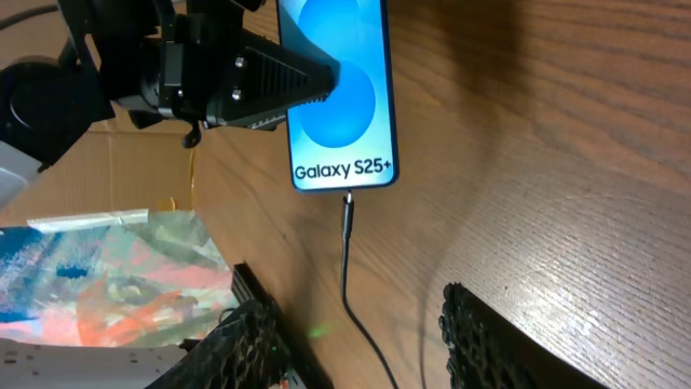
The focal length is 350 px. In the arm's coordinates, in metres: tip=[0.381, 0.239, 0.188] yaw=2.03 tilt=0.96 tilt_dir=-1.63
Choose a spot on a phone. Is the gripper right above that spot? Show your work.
Phone: pixel (335, 30)
Going straight down, the gripper lands at: (587, 247)
Gap right in the picture ≈ -0.099 m
Gap up in the picture ≈ 0.134 m
Picture right, in the arm's axes = (cos(yaw), sin(yaw)) = (cos(2.03), sin(2.03)) = (-0.443, 0.896)
Picture up, in the arm's axes = (-sin(yaw), cos(yaw)) = (-0.896, -0.443)
Move = gap right × picture right + gap up × picture up = -0.099 × (-0.443, 0.896) + 0.134 × (-0.896, -0.443) = (-0.076, -0.148) m
Goal = tip + move = (0.381, 0.239) + (-0.076, -0.148) = (0.305, 0.091) m
Distance to move = √((-0.076)² + (-0.148)²) = 0.166 m
Lined up (within 0.02 m)? 0.166 ≥ 0.02, so no
